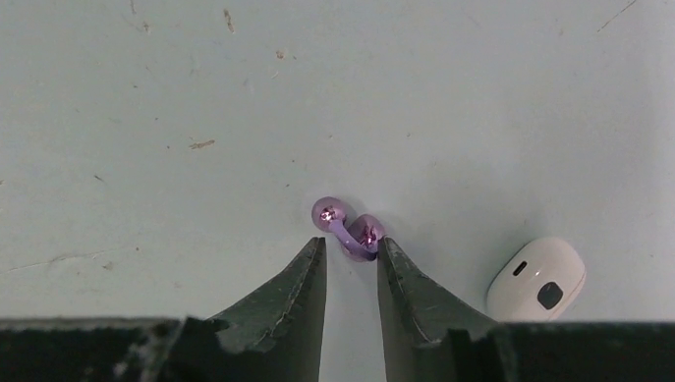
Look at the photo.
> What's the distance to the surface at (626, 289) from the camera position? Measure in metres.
~0.284 m
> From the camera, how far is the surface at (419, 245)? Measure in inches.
~7.4 in
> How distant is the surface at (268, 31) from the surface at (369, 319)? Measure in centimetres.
~13.1 cm
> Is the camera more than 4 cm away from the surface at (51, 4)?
yes
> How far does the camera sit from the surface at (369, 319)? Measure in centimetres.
~19.4 cm
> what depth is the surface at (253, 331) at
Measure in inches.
~2.7 in
